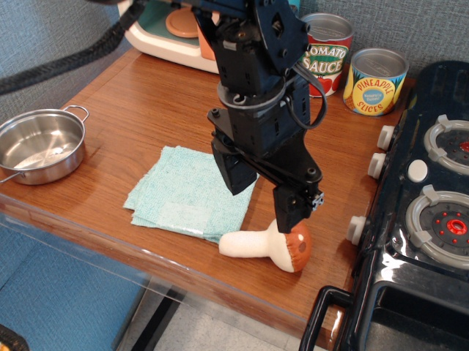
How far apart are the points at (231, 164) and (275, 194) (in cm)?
5.5
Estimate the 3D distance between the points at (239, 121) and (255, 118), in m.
0.018
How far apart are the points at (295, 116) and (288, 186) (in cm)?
4.4
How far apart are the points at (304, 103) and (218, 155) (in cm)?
7.7
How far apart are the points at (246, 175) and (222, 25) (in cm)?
13.0
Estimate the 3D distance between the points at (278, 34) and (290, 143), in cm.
8.1
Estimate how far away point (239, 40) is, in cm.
22.9
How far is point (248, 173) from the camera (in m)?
0.347
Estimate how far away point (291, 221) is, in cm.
29.4
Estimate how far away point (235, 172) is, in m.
0.335
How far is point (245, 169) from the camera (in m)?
0.341
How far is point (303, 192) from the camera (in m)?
0.279
